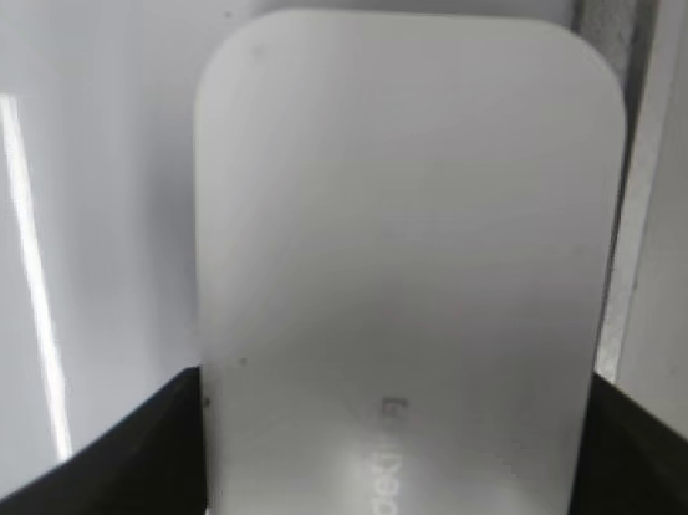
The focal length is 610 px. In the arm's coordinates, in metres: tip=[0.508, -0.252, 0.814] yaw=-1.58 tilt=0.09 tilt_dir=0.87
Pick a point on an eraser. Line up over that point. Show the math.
Eraser: at (401, 312)
Where the gripper would land: (379, 403)
Offset right in the image ≈ 0.005 m
Offset up in the image ≈ 0.027 m
Image right, in the arm's axes = (cos(yaw), sin(yaw)) = (cos(-1.58), sin(-1.58)) = (-0.009, -1.000)
Image up, in the arm's axes = (-sin(yaw), cos(yaw)) = (1.000, -0.009)
Move = offset right × image right + offset up × image up = 0.005 × (-0.009, -1.000) + 0.027 × (1.000, -0.009) = (0.027, -0.005) m
Goal = tip + move = (0.508, -0.252) + (0.027, -0.005) = (0.535, -0.257) m
Length of the move = √(0.027² + (-0.005)²) = 0.027 m
Lined up before the move (within 0.02 m)? 0.027 ≥ 0.02, so no
